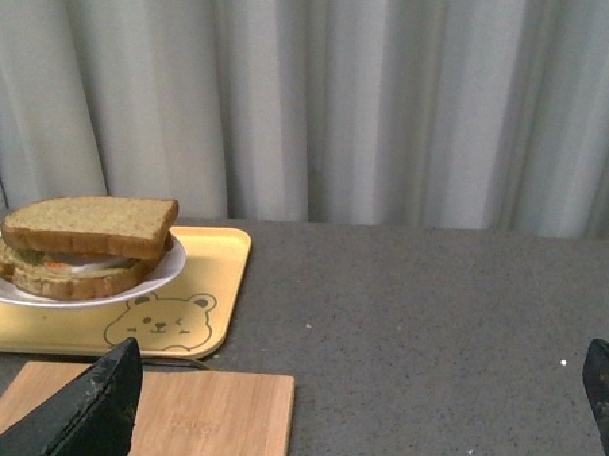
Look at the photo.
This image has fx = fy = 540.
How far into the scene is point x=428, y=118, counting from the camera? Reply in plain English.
The distance between the lens and point x=428, y=118 is 69.1 centimetres.
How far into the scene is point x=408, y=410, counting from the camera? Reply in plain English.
The distance between the lens and point x=408, y=410 is 44.3 centimetres.
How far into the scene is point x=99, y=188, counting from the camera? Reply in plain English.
The distance between the lens and point x=99, y=188 is 73.0 centimetres.
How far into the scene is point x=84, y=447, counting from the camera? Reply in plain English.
The distance between the lens and point x=84, y=447 is 7.8 centimetres.
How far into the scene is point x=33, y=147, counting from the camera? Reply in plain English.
The distance between the lens and point x=33, y=147 is 68.0 centimetres.
